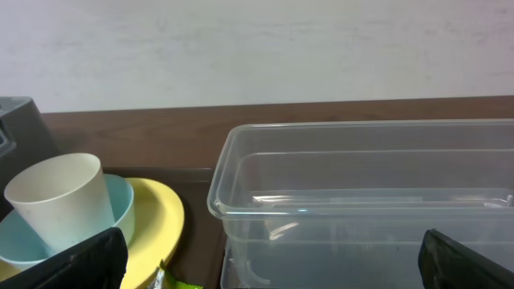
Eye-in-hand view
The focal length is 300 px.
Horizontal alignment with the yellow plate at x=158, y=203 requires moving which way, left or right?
left

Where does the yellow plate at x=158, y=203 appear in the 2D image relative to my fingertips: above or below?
above

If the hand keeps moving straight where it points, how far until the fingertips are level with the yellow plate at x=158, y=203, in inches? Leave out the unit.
8.5

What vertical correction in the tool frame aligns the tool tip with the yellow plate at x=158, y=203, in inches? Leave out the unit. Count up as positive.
-5.3

